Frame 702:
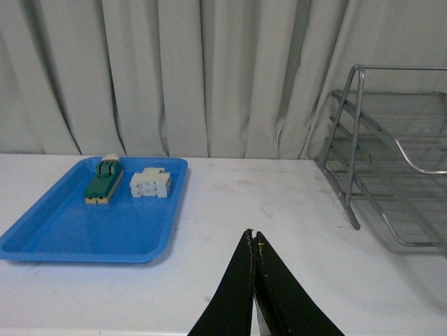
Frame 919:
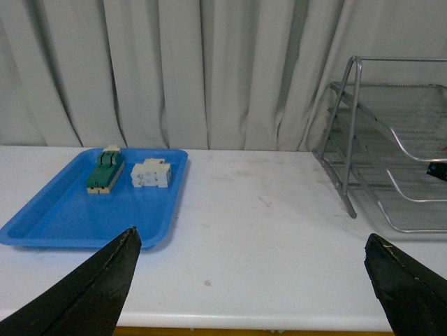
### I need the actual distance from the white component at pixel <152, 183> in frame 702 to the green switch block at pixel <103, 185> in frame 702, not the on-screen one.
10.4 cm.

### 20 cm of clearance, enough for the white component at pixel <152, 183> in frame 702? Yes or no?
Yes.

